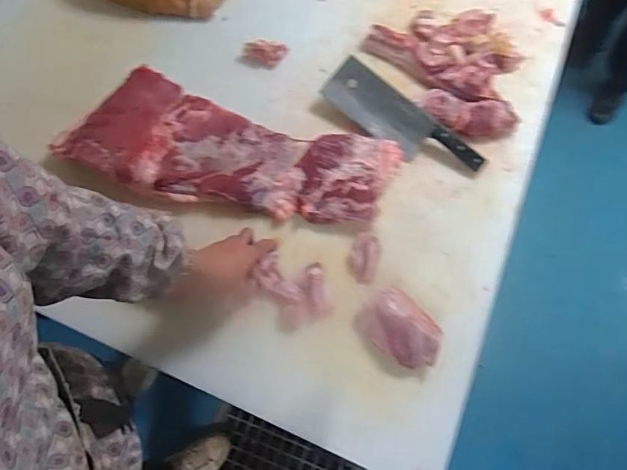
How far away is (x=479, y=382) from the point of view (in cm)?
165.0

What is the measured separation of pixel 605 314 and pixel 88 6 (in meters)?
1.801

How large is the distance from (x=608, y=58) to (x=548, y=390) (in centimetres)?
138.7

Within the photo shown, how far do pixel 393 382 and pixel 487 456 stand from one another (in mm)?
966

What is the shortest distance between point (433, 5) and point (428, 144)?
400 mm

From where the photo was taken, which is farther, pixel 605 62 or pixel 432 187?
pixel 605 62

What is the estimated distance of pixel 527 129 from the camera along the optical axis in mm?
956

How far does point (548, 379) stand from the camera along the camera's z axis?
158.5 centimetres

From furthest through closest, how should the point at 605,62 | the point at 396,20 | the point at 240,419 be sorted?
the point at 605,62 → the point at 240,419 → the point at 396,20

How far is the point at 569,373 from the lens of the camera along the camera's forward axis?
1583 mm

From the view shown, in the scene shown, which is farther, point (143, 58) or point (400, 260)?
point (143, 58)

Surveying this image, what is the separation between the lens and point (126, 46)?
977 mm

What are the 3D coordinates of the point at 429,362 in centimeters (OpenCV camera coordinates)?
(18.7, 20.5, 75.0)

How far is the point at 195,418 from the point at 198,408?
31 millimetres

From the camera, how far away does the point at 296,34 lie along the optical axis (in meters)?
1.040

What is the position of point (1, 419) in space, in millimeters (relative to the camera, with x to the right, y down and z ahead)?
(-184, 109, 276)

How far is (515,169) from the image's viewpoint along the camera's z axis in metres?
0.942

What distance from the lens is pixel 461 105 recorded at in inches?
37.20

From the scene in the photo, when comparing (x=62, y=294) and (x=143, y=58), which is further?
(x=143, y=58)

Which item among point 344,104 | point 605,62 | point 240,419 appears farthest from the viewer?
point 605,62

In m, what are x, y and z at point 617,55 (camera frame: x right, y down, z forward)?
(1.261, -0.743, 1.941)

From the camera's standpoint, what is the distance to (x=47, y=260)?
0.443m

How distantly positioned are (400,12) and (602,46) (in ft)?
4.468
